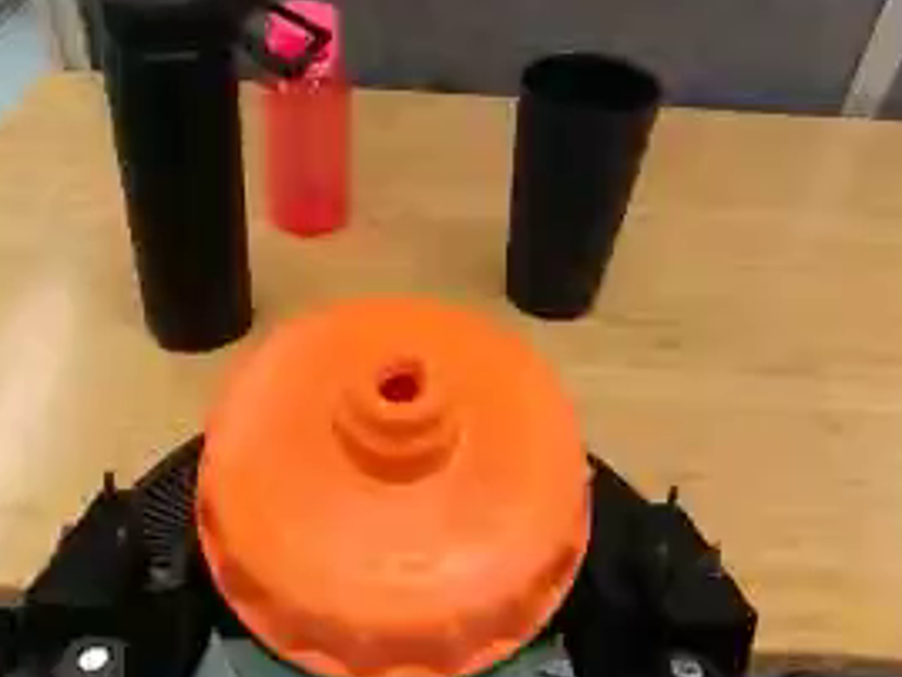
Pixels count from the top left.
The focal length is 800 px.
After mirroring the image horizontally, which of the two has the larger x coordinate, the open-mouthed black tumbler or the black flask?
A: the open-mouthed black tumbler B: the black flask
B

Splitting the picture with one vertical line so the open-mouthed black tumbler and the red bottle seen at (306,149) land on different sides, which side gets the red bottle seen at (306,149): right or left?
A: right B: left
B

Is the right half of the image free of the black flask?
A: no B: yes
B

